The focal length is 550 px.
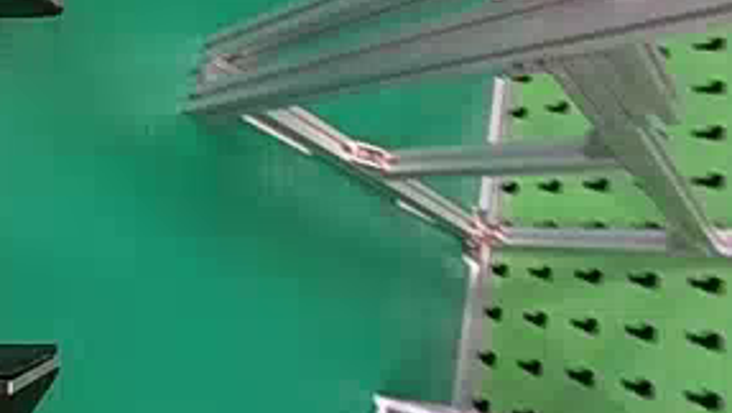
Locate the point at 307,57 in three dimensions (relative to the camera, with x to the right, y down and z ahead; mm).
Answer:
(-32, -80, 291)

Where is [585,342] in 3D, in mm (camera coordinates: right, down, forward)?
(214, 134, 571)

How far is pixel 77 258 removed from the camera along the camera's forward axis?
1.015 feet

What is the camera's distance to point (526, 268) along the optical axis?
2.069ft

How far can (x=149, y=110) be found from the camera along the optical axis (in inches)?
13.58

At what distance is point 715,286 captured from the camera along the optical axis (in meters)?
0.537

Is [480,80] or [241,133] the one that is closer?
[241,133]

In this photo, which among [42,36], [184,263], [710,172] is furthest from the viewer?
[710,172]

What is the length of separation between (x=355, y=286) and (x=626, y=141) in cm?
26.0

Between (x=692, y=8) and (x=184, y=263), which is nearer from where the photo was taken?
(x=692, y=8)

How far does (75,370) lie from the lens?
0.309 m

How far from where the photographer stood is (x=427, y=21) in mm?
242

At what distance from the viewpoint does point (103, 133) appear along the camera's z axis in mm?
321

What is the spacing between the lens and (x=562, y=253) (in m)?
0.604

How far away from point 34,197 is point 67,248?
35mm

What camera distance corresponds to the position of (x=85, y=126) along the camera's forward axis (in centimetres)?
31.2

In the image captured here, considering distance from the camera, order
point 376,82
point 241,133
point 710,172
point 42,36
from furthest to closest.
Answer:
point 710,172 → point 241,133 → point 42,36 → point 376,82

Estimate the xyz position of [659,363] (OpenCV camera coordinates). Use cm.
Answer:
(26.2, 14.1, 52.8)

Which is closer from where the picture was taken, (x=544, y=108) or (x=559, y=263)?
(x=559, y=263)

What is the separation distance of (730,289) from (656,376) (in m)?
0.099

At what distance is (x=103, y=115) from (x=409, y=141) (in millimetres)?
325

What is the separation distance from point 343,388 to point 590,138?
288mm

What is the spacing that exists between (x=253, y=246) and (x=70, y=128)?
15.8 centimetres
